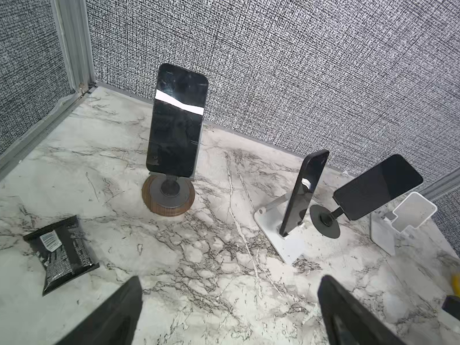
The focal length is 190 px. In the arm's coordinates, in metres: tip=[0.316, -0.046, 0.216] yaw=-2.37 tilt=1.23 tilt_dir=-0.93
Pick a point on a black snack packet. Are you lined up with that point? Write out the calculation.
Black snack packet: at (57, 243)
Going straight down, the gripper lands at: (167, 336)
Gap right in the picture ~ -0.152 m
Gap up in the picture ~ 0.080 m
Picture right, in the arm's axes = (cos(yaw), sin(yaw)) = (cos(-2.37), sin(-2.37)) = (-0.717, -0.697)
Picture up, in the arm's axes = (-sin(yaw), cos(yaw)) = (0.697, -0.717)
Move = gap right * picture right + gap up * picture up = -0.152 * (-0.717, -0.697) + 0.080 * (0.697, -0.717) = (0.165, 0.049) m
New position = tip + move = (0.316, -0.046) + (0.165, 0.049) = (0.481, 0.003) m
Distance to move = sqrt(0.165**2 + 0.049**2) = 0.172 m
Lined up (within 0.02 m)? 0.172 >= 0.02, so no
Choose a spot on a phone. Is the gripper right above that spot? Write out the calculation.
Phone: at (182, 85)
Going straight down, the gripper lands at: (167, 336)
Gap right in the picture ~ -0.055 m, after correcting for the viewing angle (in raw pixels, the point is right of the landing spot)
Gap up in the picture ~ 0.253 m
Picture right, in the arm's axes = (cos(yaw), sin(yaw)) = (cos(-2.37), sin(-2.37)) = (-0.717, -0.697)
Picture up, in the arm's axes = (-sin(yaw), cos(yaw)) = (0.697, -0.717)
Move = gap right * picture right + gap up * picture up = -0.055 * (-0.717, -0.697) + 0.253 * (0.697, -0.717) = (0.216, -0.143) m
New position = tip + move = (0.316, -0.046) + (0.216, -0.143) = (0.532, -0.189) m
Distance to move = sqrt(0.216**2 + (-0.143)**2) = 0.259 m
Lined up (within 0.02 m)? 0.259 >= 0.02, so no
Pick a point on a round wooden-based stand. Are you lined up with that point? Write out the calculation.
Round wooden-based stand: at (166, 192)
Going straight down, the gripper lands at: (167, 336)
Gap right in the picture ~ -0.042 m
Gap up in the picture ~ 0.190 m
Picture right, in the arm's axes = (cos(yaw), sin(yaw)) = (cos(-2.37), sin(-2.37)) = (-0.717, -0.697)
Picture up, in the arm's axes = (-sin(yaw), cos(yaw)) = (0.697, -0.717)
Move = gap right * picture right + gap up * picture up = -0.042 * (-0.717, -0.697) + 0.190 * (0.697, -0.717) = (0.163, -0.107) m
New position = tip + move = (0.316, -0.046) + (0.163, -0.107) = (0.479, -0.153) m
Distance to move = sqrt(0.163**2 + (-0.107)**2) = 0.195 m
Lined up (within 0.02 m)? 0.195 >= 0.02, so no
